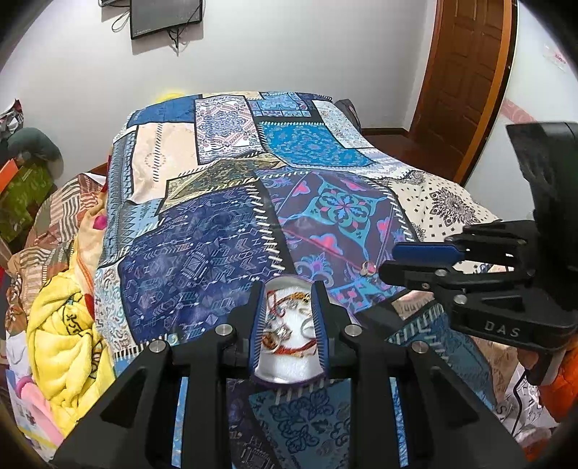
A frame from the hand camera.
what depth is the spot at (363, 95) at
148.6 cm
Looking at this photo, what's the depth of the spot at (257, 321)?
8.7 cm
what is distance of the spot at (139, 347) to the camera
18.3 cm
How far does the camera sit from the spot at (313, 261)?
24.9 cm
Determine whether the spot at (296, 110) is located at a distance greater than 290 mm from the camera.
yes
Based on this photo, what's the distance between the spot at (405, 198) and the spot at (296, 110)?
48.6 cm
